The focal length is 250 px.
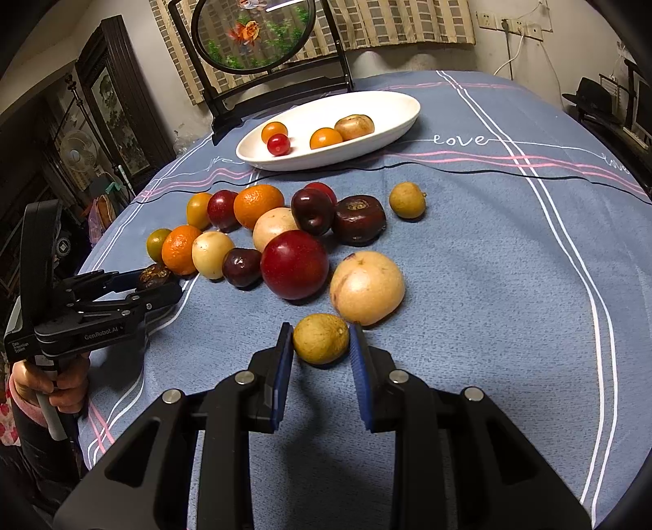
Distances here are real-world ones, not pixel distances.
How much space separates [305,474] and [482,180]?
24.2 cm

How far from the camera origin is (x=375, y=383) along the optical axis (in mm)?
75

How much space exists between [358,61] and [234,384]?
123.8cm

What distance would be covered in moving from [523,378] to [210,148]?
0.65 m

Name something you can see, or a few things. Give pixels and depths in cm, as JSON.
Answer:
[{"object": "small yellow-green fruit", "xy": [321, 337], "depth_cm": 11.0}, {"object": "deep red plum", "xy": [295, 265], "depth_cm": 13.7}, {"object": "pale tan round fruit", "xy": [366, 287], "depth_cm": 12.0}]

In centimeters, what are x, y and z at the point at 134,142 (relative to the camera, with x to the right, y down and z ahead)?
(-127.0, -83.7, 117.2)

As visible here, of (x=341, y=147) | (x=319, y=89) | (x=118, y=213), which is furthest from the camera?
(x=118, y=213)

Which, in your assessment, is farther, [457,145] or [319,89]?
[319,89]

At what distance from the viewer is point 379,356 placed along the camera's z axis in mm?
90

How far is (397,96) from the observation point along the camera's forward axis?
0.980 feet

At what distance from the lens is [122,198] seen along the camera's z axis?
146.4cm

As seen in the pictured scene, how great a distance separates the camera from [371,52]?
789mm

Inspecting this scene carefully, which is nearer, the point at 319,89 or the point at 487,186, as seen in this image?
the point at 487,186

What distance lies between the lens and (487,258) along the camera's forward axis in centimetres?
13.0

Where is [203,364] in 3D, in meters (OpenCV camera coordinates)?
(-0.078, 0.064, 0.141)

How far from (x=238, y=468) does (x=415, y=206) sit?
0.17 meters

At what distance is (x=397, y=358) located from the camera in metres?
0.12

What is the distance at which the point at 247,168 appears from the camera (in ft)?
1.08
